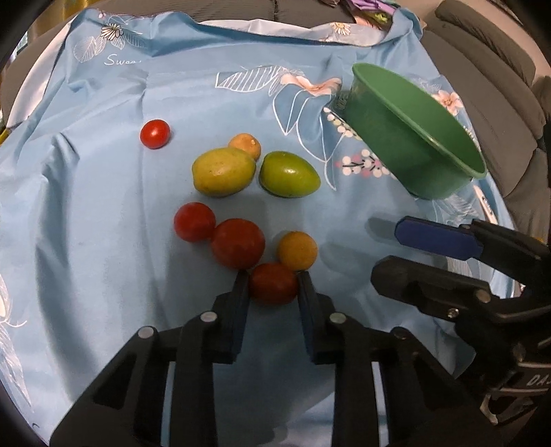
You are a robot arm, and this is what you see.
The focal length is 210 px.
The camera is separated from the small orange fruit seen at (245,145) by 6.0 in.
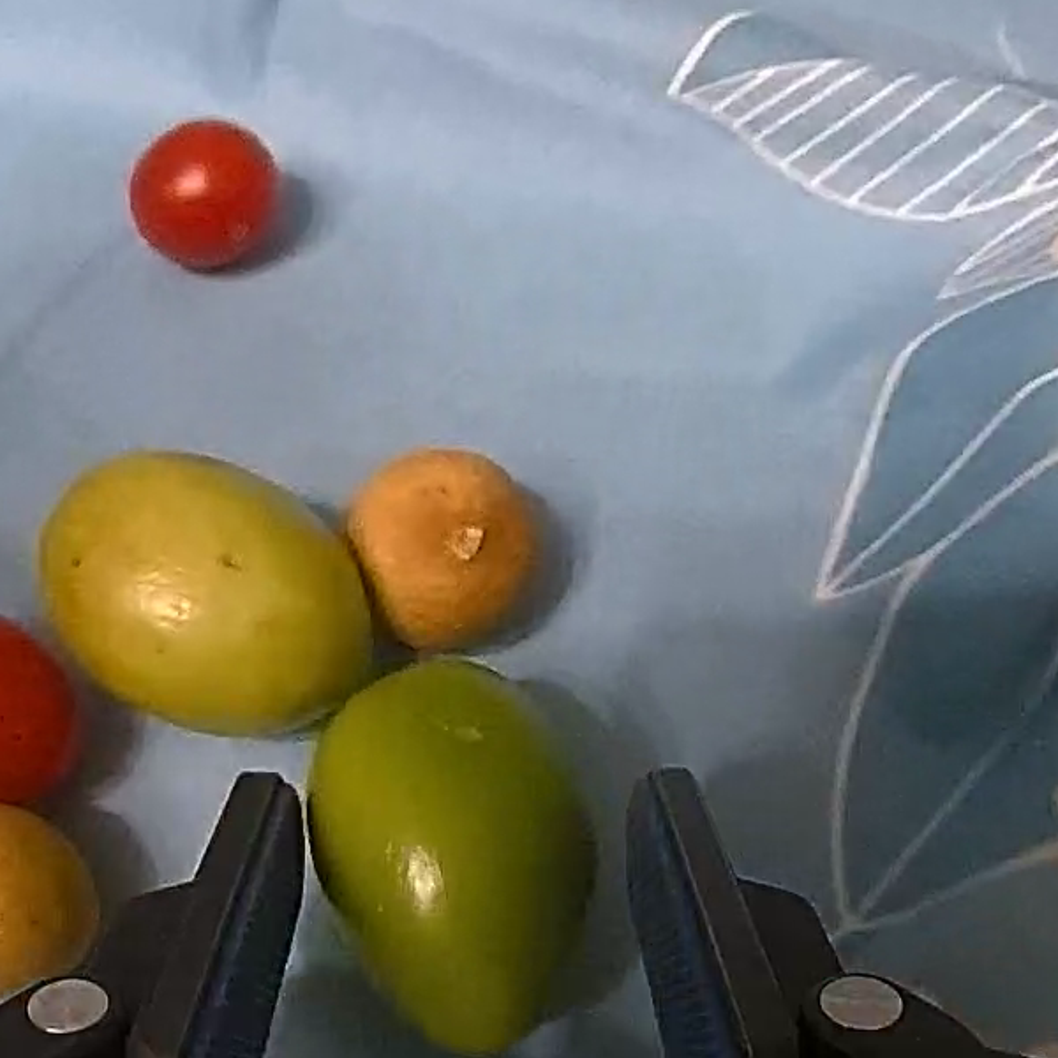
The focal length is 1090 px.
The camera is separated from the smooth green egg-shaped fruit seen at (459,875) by 4.1 in.
